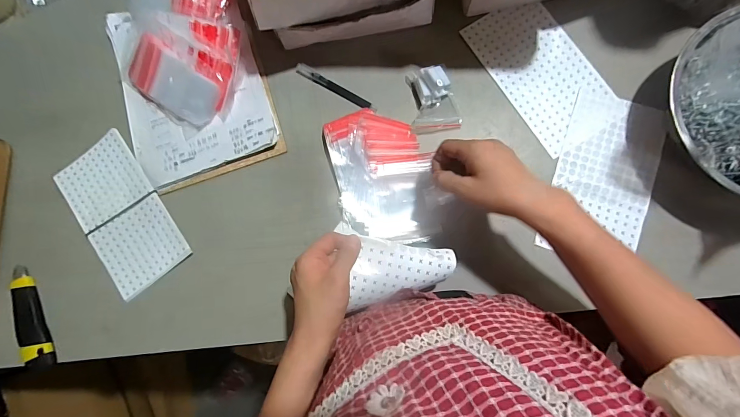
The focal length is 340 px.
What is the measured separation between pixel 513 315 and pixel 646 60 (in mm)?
457

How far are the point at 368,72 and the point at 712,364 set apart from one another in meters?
0.493

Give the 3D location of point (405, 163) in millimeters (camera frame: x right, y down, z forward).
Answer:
(49, -62, 479)

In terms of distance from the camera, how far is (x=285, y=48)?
517mm

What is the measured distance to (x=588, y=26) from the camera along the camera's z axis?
515 millimetres

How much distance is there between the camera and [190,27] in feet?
1.614

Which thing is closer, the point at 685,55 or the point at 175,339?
the point at 685,55

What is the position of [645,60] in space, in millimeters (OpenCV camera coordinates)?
(393, -211, 490)

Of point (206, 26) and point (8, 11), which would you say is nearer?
point (206, 26)

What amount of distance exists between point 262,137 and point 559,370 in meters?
0.448

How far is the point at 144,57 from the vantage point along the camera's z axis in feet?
1.647

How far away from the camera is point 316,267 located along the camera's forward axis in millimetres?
368

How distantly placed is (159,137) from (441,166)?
0.421m

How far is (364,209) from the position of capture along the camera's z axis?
1.574 ft

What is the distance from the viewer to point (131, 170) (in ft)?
1.702

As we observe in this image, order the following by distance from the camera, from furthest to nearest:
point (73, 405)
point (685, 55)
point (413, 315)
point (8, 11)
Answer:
point (73, 405)
point (8, 11)
point (685, 55)
point (413, 315)

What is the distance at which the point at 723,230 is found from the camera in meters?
0.463

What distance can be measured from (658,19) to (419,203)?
1.458ft

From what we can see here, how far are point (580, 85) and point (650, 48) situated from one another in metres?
0.111

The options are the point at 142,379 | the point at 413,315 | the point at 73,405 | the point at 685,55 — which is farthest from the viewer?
the point at 142,379

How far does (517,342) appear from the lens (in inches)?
9.46

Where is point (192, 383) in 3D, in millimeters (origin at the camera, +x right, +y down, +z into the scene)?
(-667, 657, 1291)

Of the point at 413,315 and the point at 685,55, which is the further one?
the point at 685,55
